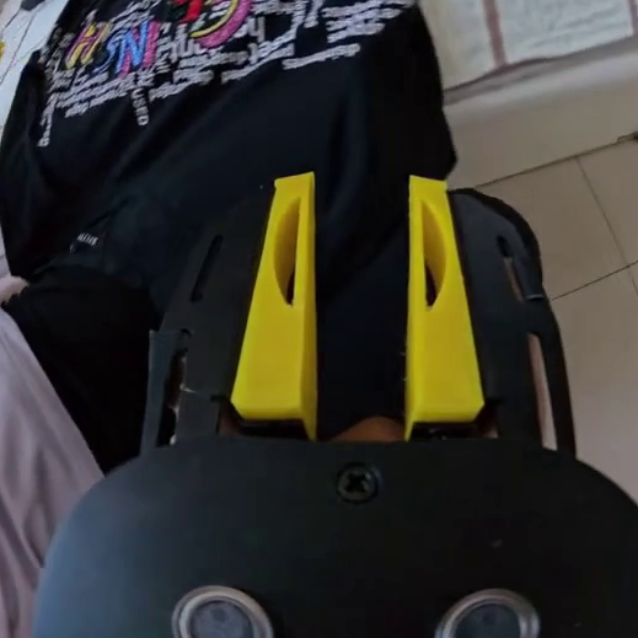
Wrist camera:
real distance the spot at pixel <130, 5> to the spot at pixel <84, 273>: 0.30 m
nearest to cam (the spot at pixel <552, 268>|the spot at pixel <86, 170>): the spot at pixel <86, 170>
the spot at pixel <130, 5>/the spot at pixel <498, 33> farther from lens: the spot at pixel <130, 5>
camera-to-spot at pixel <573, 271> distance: 0.61 m
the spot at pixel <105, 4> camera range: 0.26 m
